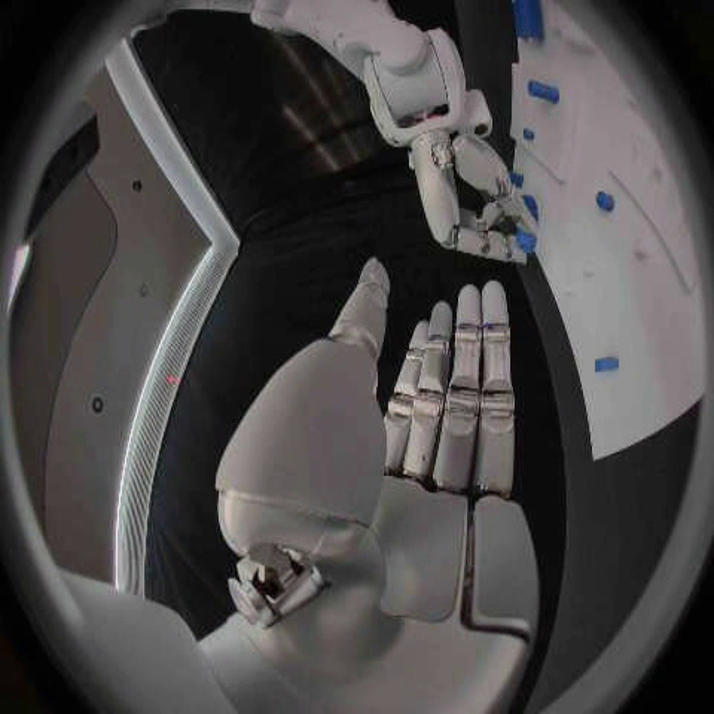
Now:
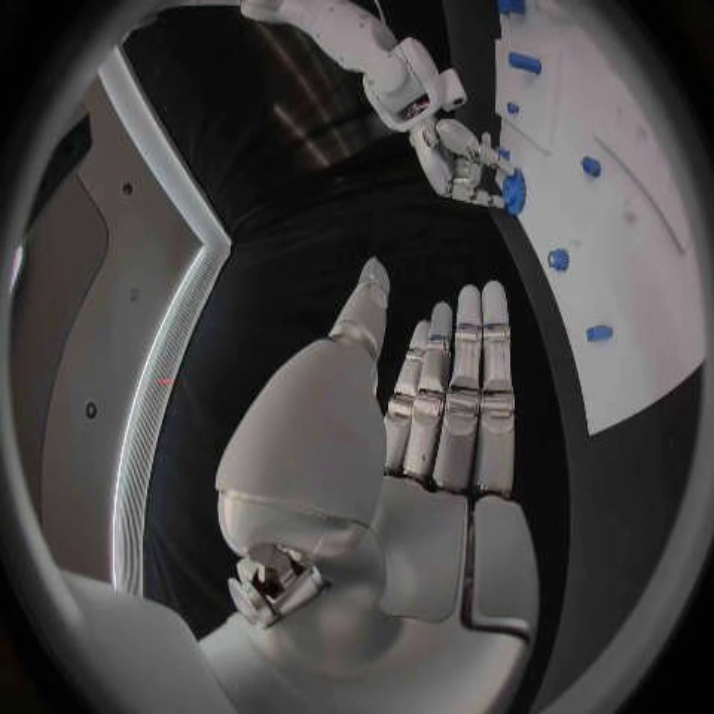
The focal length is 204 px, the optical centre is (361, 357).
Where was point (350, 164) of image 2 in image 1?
[359, 169]
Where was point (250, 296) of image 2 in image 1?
[258, 297]
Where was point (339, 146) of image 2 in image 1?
[349, 150]
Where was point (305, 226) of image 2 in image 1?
[314, 230]
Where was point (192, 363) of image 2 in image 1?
[199, 361]
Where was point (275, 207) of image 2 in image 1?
[284, 209]
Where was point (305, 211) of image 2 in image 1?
[314, 214]
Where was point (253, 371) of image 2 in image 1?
[260, 372]
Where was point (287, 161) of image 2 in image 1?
[297, 164]
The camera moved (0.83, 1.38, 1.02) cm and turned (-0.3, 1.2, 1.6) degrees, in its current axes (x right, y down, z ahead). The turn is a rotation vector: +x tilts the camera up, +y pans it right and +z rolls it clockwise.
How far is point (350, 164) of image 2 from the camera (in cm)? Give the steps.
In image 1: (359, 169)
Lens distortion: too large to triangulate
Depth by eye ≈ 104.5 cm
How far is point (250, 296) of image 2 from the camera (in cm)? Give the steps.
In image 1: (258, 297)
Lens distortion: too large to triangulate
Depth by eye ≈ 104.0 cm
